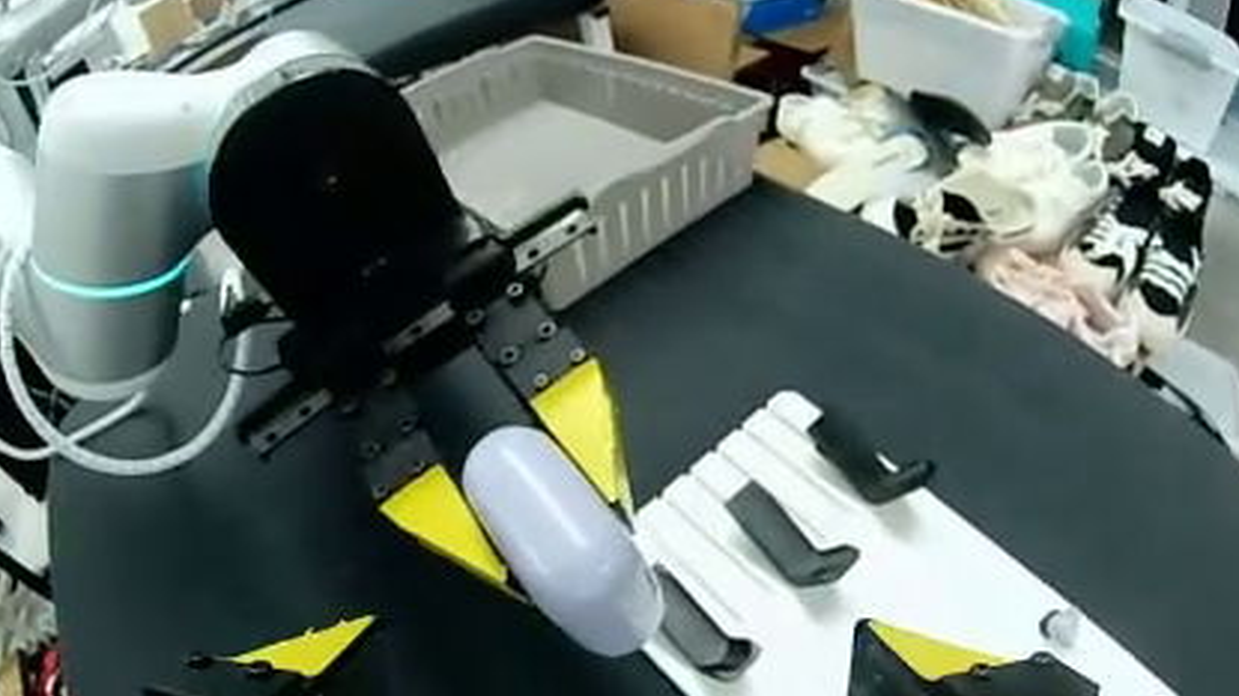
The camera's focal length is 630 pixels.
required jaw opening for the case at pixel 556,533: 0.024 m.
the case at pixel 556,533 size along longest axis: 0.054 m.
